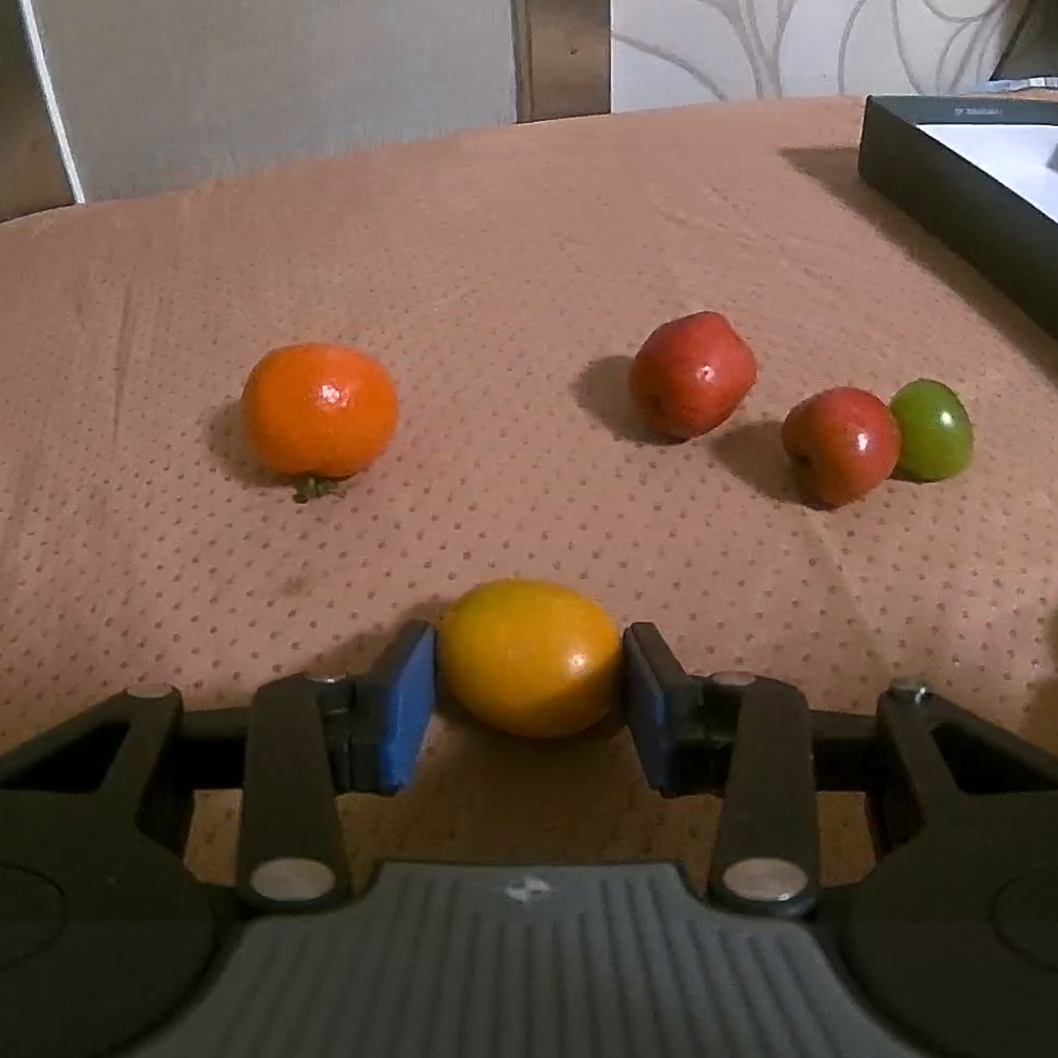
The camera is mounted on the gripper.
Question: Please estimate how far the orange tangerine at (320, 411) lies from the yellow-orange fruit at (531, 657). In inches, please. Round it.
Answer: 4 in

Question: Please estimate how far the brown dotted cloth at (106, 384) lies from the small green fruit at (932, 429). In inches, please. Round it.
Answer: 11 in

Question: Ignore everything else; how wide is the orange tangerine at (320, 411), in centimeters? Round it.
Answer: 4 cm

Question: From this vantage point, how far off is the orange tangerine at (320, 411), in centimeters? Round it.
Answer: 20 cm

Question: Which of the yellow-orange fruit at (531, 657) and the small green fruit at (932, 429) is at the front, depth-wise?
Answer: The yellow-orange fruit

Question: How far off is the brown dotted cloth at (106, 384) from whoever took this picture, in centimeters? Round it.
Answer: 26 cm

